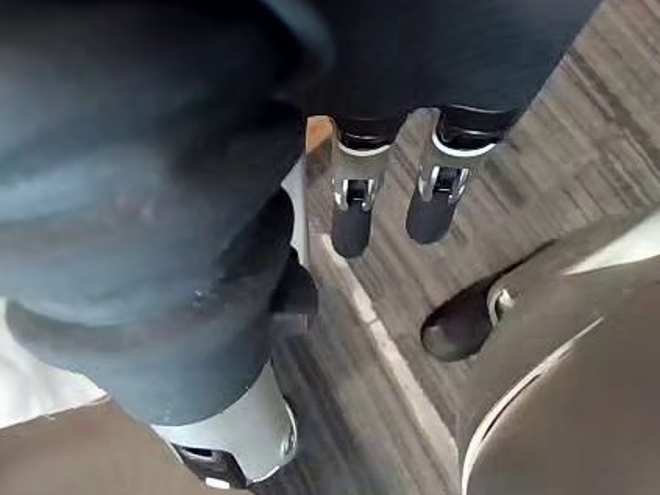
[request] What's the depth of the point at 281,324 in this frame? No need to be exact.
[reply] 4 inches
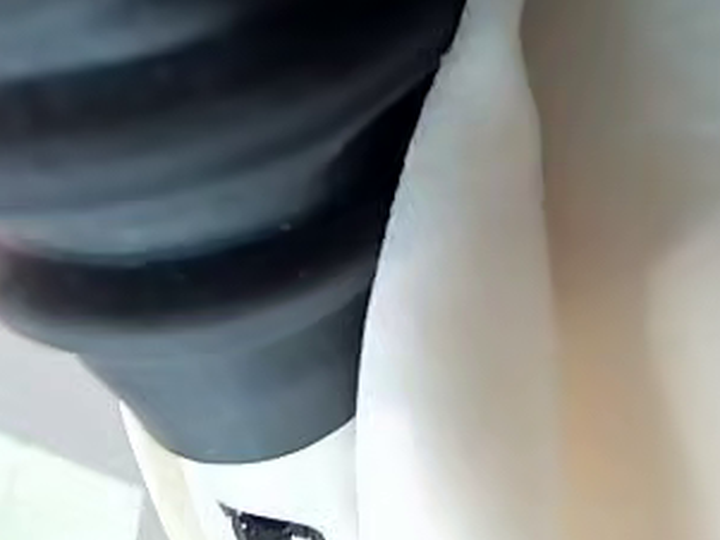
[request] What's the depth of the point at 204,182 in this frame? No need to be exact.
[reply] 3 inches
